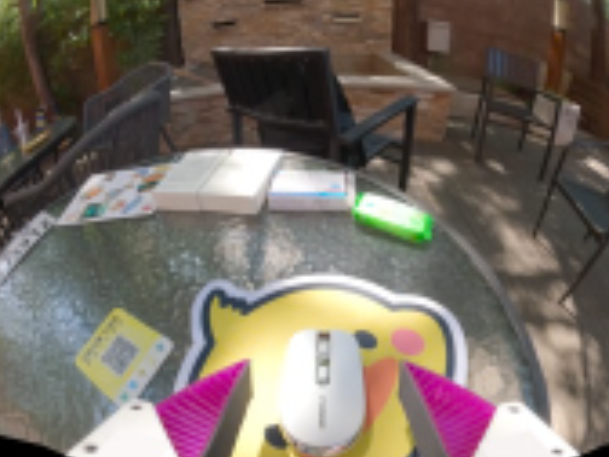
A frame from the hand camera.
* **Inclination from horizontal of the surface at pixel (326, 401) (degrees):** 7 degrees
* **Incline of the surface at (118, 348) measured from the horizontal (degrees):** 0 degrees
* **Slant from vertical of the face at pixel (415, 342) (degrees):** 89 degrees
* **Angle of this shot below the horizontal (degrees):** 39 degrees
